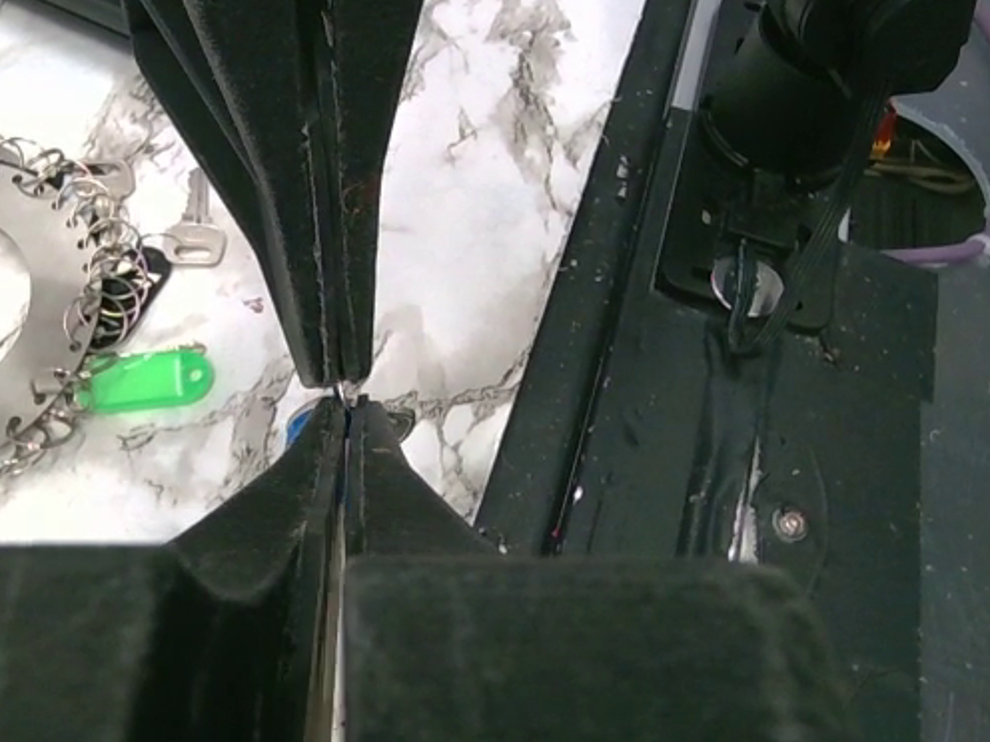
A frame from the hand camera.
Ranking the objects by how close they appear to the image's bottom edge, closest first, does the silver key at column 194, row 242 rank above the green key at column 172, row 377?
No.
Treated as a south-up map, would the green key at column 172, row 377 lie to the south of the silver key at column 194, row 242?
No.
